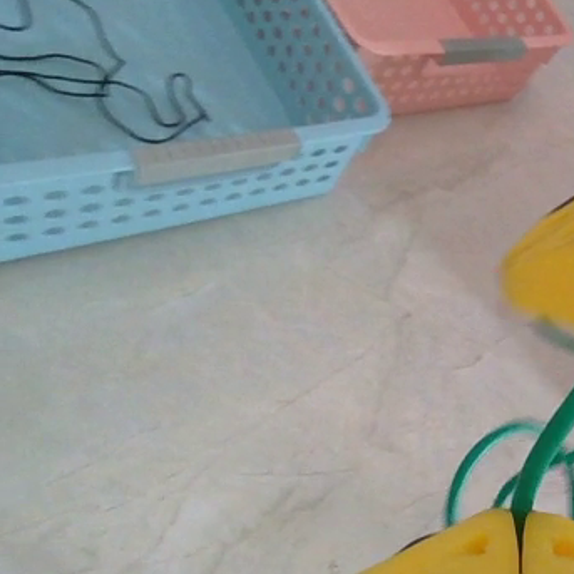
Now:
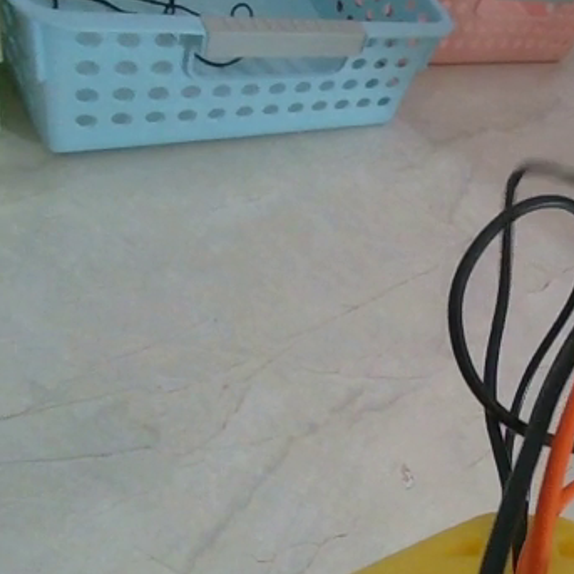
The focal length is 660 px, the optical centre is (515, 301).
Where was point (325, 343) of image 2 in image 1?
[260, 443]
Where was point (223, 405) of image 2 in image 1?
[160, 518]
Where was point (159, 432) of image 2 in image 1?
[99, 553]
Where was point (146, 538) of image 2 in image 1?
out of view
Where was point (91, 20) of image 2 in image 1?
[18, 172]
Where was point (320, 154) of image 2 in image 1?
[259, 235]
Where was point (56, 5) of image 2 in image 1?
out of view
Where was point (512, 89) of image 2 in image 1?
[458, 138]
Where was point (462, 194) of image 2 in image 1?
[400, 266]
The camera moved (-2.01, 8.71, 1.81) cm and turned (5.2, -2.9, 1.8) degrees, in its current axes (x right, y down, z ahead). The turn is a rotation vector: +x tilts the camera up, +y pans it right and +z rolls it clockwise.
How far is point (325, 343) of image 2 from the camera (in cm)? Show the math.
Same point in image 1: (260, 443)
Lens distortion: small
Without the rotation = (260, 443) rotated by (-5.2, 2.9, -1.8) degrees = (298, 511)
Shift in y = 511 - 343 = 168 px
Pixels from centre = 511 - 301 = 210 px
Depth = (focal length * move down - pixels from centre * move ahead) / shift = (660 * 8.71 - 210 * 1.81) / 168 = (5748.6 - 380.1) / 168 = 5368.5 / 168 = 32.0 cm
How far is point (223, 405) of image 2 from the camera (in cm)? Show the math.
Same point in image 1: (160, 518)
Lens distortion: small
Without the rotation = (160, 518) rotated by (-5.2, 2.9, -1.8) degrees = (198, 591)
Shift in y = 591 - 405 = 186 px
Pixels from centre = 591 - 301 = 290 px
Depth = (focal length * move down - pixels from centre * move ahead) / shift = (660 * 8.71 - 290 * 1.81) / 186 = (5748.6 - 524.9) / 186 = 5223.7 / 186 = 28.1 cm
